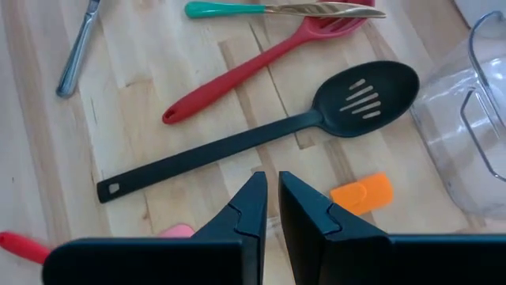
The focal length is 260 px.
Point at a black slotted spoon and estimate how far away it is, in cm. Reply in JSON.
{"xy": [259, 140], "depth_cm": 26.3}
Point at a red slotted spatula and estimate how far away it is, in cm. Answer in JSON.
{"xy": [261, 58], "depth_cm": 28.7}
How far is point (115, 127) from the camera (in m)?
0.296
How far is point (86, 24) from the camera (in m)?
0.319
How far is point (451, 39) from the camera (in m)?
0.289
